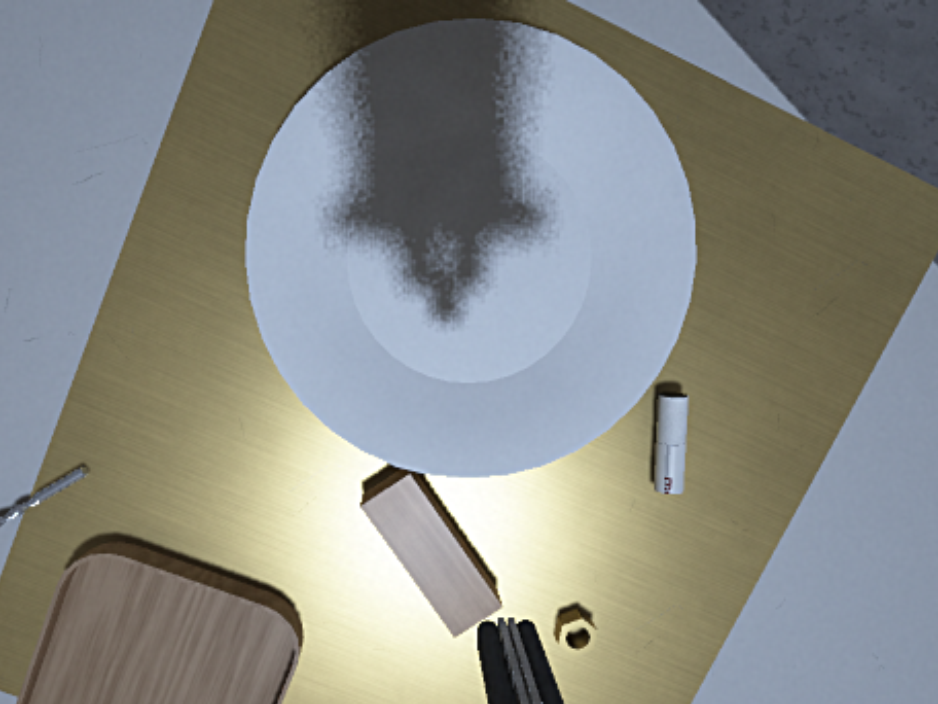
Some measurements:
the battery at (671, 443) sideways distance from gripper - Right 10.7 cm.
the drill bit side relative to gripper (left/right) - Left.
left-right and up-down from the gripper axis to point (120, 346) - Left 16.6 cm; up 5.7 cm.
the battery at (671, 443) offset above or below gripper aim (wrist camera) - Up 0.9 cm.
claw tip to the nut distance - 20.3 cm.
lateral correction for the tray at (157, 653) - Left.
